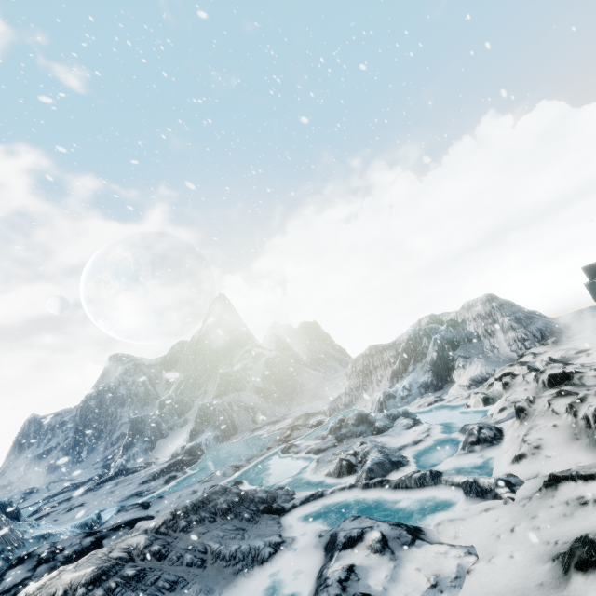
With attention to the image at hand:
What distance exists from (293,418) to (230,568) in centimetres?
2629

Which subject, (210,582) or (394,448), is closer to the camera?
(210,582)

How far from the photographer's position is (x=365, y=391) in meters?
30.2

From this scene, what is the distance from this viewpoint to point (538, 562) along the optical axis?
14.0ft

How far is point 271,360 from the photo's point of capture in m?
55.8

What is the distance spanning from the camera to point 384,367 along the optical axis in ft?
100

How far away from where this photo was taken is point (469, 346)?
23.5 metres

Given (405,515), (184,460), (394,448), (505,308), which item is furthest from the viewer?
(184,460)

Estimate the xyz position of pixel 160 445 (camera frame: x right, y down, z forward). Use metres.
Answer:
(-21.43, 23.03, 46.50)

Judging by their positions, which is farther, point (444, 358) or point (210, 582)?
point (444, 358)

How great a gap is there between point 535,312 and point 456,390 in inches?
370

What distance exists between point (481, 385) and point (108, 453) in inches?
3135

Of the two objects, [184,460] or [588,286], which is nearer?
[588,286]

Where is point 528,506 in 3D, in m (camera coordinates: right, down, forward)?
(4.33, 3.91, 5.60)

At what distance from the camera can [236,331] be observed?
2832 inches

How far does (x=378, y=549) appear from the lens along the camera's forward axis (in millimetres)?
6152

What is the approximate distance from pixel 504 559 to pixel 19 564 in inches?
667

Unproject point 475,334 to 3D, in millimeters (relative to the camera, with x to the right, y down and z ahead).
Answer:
(14288, 2963, 24000)

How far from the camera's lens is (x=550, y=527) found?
4707mm

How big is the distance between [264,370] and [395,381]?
33.4 meters

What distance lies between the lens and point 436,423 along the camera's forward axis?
1542 cm

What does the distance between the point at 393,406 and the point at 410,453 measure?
10050 millimetres

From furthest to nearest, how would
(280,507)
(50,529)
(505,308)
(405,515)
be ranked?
(505,308) > (50,529) > (280,507) > (405,515)
